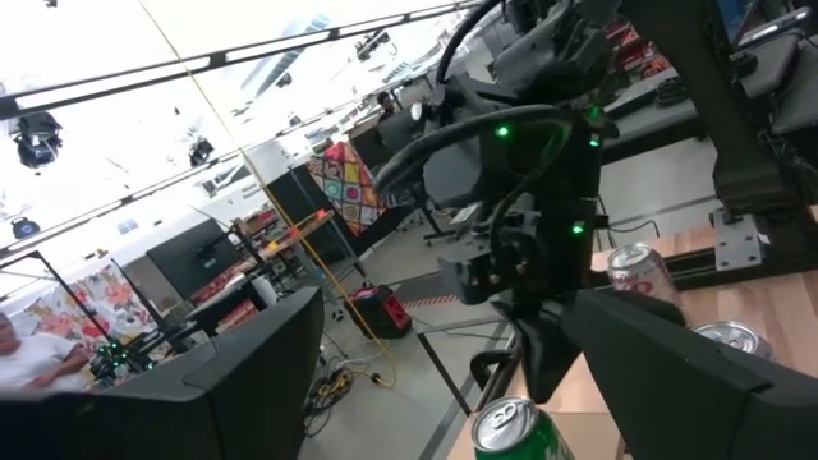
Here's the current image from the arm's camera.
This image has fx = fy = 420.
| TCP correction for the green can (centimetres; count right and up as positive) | [6.6, -19.0] |
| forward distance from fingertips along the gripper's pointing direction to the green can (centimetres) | 14.1 |
